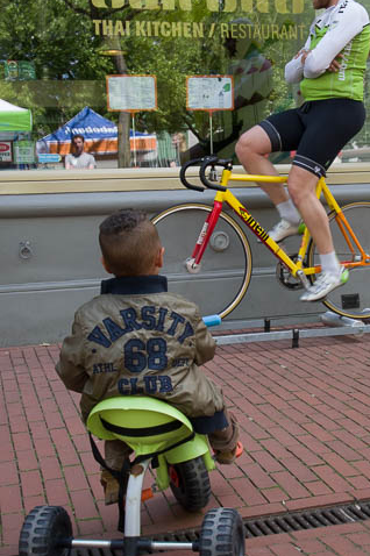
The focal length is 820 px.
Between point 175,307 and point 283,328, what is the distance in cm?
358

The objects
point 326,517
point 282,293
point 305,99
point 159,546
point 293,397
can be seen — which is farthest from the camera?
point 282,293

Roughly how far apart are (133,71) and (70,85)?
20.3 inches

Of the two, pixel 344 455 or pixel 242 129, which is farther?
pixel 242 129

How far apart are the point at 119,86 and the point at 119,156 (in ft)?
1.87

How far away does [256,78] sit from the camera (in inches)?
270

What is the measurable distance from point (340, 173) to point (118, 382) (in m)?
4.35

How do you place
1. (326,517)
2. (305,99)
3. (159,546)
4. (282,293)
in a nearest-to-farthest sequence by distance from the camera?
(159,546)
(326,517)
(305,99)
(282,293)

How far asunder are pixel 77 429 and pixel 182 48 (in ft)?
12.1

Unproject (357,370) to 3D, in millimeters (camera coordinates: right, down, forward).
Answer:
(1058, 567, 4998)

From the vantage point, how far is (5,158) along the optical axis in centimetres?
608

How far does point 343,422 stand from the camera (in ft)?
13.3

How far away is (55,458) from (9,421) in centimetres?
60

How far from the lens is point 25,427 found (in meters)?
4.12

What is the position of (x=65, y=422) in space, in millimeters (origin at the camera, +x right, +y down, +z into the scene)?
(-602, 732, 4179)

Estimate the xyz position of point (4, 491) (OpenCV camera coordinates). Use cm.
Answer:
(-74, 87, 339)

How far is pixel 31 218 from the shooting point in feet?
19.2

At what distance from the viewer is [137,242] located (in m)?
2.64

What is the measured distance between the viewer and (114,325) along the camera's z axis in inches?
104

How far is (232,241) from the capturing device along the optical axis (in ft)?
19.7

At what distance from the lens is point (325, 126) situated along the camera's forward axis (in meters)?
5.10

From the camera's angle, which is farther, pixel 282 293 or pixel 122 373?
pixel 282 293

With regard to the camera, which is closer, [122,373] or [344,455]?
[122,373]
